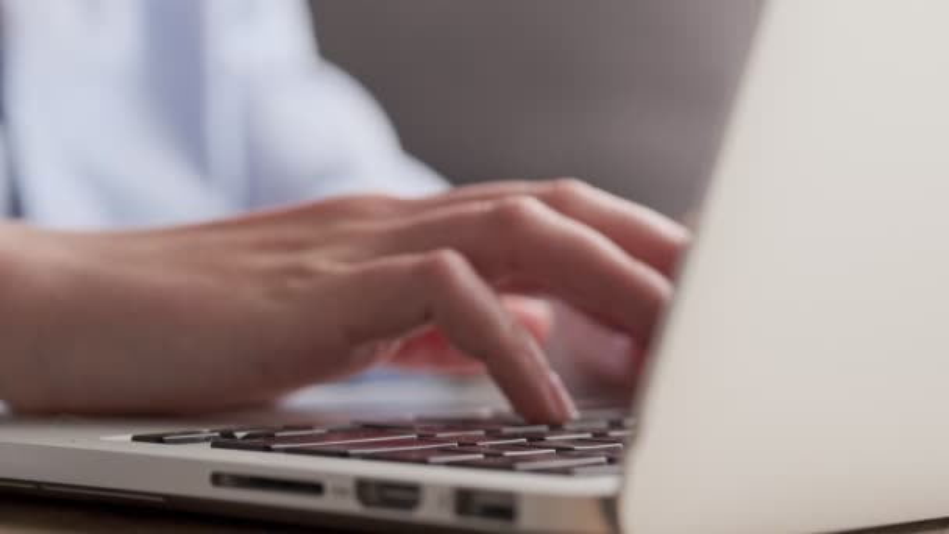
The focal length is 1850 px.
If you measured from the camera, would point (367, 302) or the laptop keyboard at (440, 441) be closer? I'd say the laptop keyboard at (440, 441).
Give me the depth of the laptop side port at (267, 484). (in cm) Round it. The depth is 41 cm.
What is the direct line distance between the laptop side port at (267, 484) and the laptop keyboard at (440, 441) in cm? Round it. That's roughly 6 cm.
